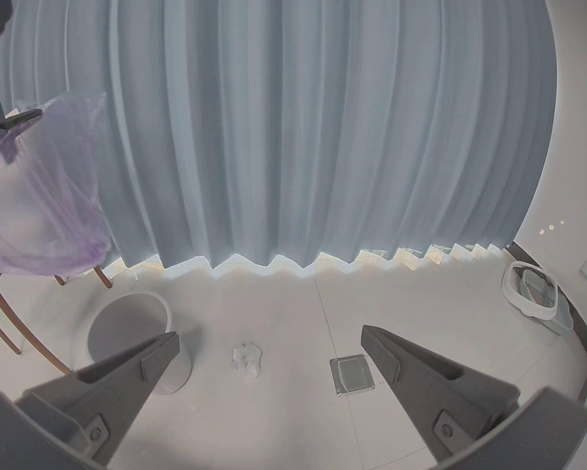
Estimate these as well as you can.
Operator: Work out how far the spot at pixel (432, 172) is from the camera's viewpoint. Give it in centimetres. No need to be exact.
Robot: About 68 centimetres from the camera.
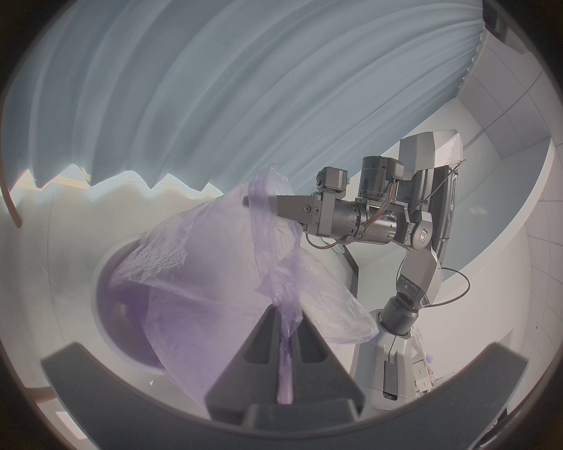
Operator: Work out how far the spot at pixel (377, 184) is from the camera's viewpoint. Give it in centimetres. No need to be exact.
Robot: About 17 centimetres from the camera.
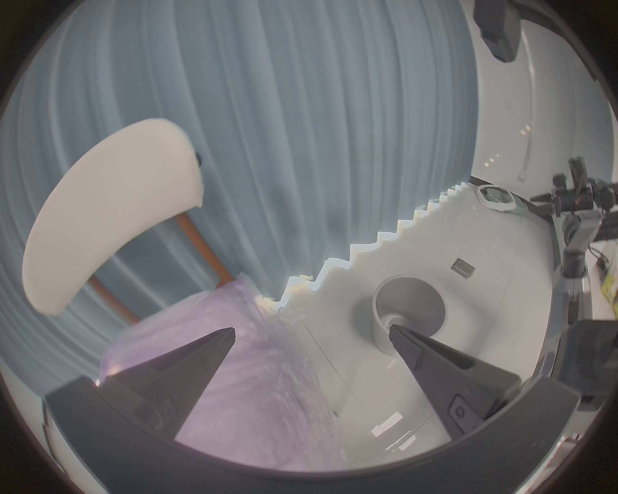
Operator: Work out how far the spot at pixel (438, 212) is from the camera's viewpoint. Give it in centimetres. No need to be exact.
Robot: About 112 centimetres from the camera.
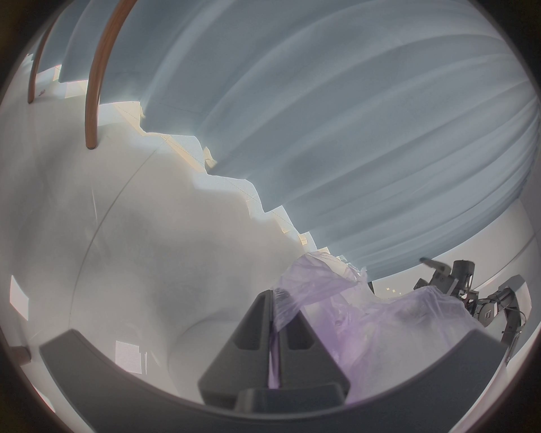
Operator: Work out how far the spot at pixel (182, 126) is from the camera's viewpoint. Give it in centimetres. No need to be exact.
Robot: About 30 centimetres from the camera.
